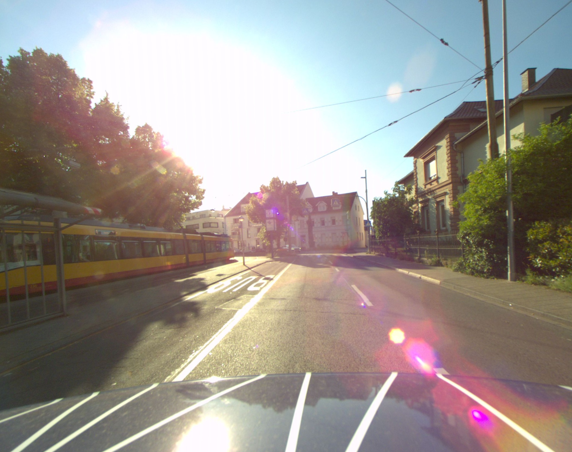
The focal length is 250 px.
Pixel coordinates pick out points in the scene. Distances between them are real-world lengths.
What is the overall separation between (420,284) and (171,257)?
16906 mm

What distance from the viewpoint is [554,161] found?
285 inches

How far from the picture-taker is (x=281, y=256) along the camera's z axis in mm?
31658

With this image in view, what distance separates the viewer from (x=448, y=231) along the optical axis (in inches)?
632

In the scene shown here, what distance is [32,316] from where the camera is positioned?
7622 millimetres

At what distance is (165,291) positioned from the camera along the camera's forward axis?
394 inches

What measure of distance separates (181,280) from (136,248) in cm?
678

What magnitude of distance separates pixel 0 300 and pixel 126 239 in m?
14.4

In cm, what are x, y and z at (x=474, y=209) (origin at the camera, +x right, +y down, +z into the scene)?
(604, -53, 766)

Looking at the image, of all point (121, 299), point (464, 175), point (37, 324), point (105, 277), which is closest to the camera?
point (37, 324)

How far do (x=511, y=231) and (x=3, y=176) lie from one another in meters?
22.4

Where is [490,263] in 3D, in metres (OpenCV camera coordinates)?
(6.62, 1.21, 7.54)

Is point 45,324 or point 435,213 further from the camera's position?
point 435,213

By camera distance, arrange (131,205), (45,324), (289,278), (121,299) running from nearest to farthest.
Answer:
(45,324), (121,299), (289,278), (131,205)

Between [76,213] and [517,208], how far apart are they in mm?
11256

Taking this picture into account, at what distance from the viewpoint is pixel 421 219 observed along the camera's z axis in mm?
20064

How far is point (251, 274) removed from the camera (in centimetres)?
1458

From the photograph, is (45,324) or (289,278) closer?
(45,324)

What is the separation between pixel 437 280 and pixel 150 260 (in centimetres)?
1632

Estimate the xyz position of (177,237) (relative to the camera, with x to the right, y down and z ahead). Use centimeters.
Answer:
(-831, 98, 2063)

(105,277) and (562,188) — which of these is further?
(105,277)

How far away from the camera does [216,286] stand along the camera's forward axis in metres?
11.0

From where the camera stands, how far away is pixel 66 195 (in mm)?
17168
